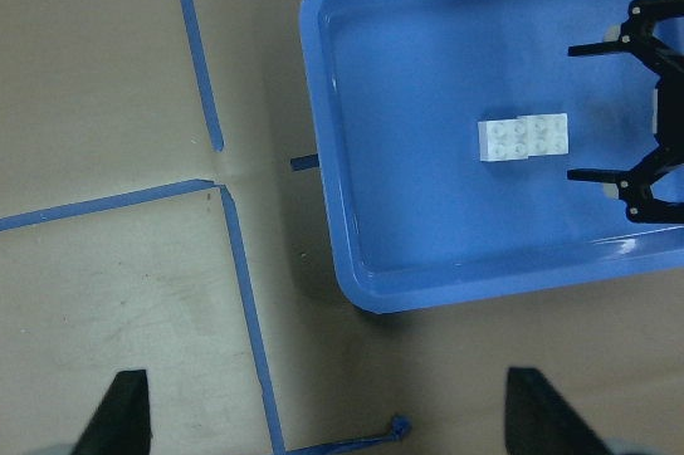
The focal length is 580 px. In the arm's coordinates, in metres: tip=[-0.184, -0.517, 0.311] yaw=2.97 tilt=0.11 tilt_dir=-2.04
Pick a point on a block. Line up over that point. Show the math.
Block: at (503, 137)
Going straight down, the gripper lands at: (291, 232)
Gap right in the picture ~ 0.168 m
Gap up in the picture ~ 0.074 m
Picture right, in the arm's axes = (cos(yaw), sin(yaw)) = (cos(2.97), sin(2.97)) = (-0.985, 0.171)
Picture up, in the arm's axes = (-sin(yaw), cos(yaw)) = (-0.171, -0.985)
Move = gap right * picture right + gap up * picture up = 0.168 * (-0.985, 0.171) + 0.074 * (-0.171, -0.985) = (-0.178, -0.044) m
New position = tip + move = (-0.184, -0.517) + (-0.178, -0.044) = (-0.362, -0.561) m
Length of the move = sqrt((-0.178)**2 + (-0.044)**2) = 0.183 m
Lined up before the move (within 0.02 m)? 0.183 >= 0.02, so no
